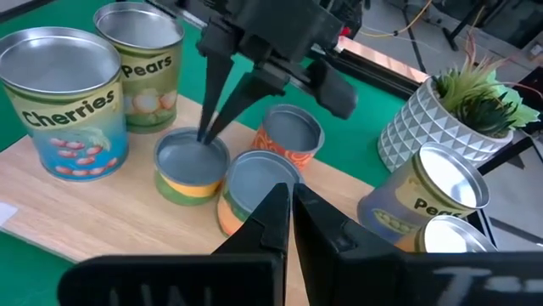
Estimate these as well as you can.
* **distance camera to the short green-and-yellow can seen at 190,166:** 23.7 cm
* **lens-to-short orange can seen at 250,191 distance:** 21.3 cm
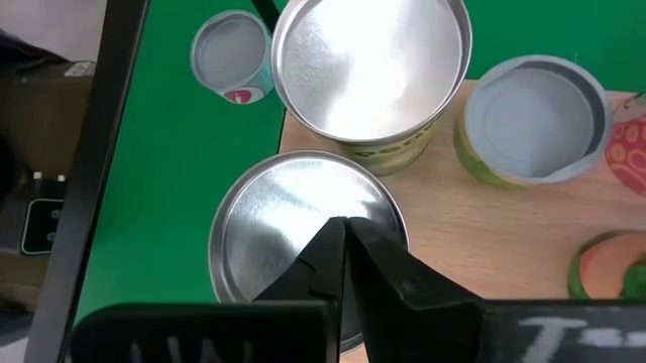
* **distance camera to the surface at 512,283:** 18.1 cm
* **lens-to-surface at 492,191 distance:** 18.8 cm
